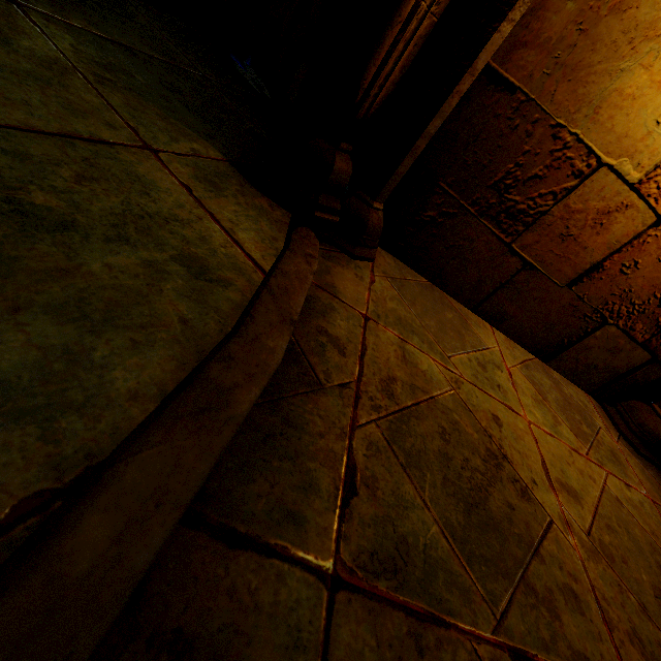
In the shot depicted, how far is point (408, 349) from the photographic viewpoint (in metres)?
1.66

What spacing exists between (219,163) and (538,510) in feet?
7.18

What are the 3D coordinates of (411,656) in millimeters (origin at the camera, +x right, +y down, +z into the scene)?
(186, 750, 760)

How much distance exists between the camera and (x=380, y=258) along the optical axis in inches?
88.7

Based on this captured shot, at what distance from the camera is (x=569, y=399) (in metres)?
2.53

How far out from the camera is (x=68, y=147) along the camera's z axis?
1.14 m

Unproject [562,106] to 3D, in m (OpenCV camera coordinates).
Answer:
(1.25, -1.20, 1.78)

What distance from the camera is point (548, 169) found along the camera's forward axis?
6.42 ft

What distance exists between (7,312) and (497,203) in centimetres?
237

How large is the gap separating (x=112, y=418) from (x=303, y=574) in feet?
1.77

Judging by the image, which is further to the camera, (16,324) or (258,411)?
(258,411)

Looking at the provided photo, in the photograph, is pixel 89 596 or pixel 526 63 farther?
pixel 526 63

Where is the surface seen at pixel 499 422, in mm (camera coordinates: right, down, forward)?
(864, 473, 1691)

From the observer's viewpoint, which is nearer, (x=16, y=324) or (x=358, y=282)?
(x=16, y=324)

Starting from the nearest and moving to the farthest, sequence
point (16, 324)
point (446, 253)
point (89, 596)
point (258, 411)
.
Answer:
point (89, 596) < point (16, 324) < point (258, 411) < point (446, 253)

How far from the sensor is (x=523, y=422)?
1840mm

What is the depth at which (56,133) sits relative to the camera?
1149 mm

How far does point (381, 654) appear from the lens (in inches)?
28.7

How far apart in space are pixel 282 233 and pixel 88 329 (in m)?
0.99

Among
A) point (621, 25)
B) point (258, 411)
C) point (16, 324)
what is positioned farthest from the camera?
point (621, 25)

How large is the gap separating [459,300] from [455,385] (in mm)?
1060

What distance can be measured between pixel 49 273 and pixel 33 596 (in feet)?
2.22

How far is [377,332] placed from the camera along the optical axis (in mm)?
1607
